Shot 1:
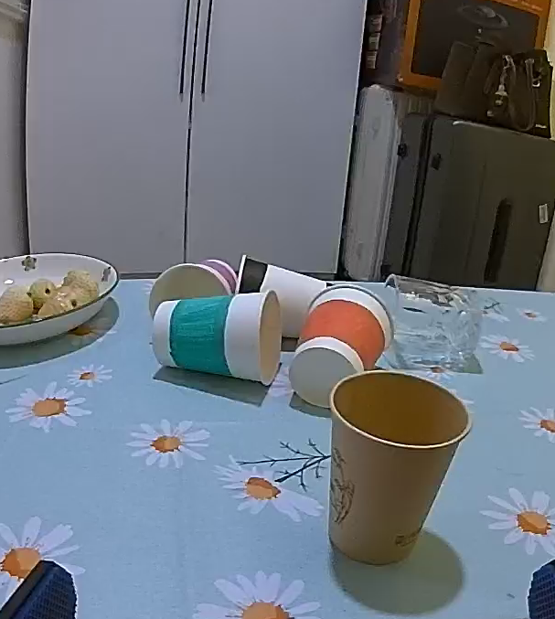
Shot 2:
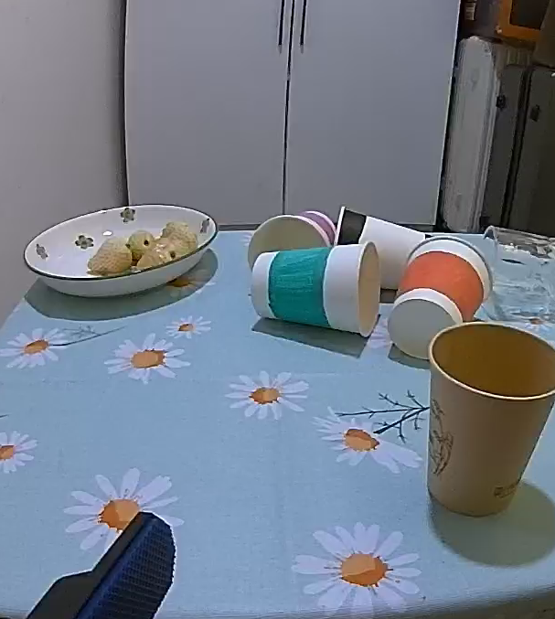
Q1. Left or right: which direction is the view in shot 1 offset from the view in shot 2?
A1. Right

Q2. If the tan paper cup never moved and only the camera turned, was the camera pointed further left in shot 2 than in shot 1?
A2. Yes

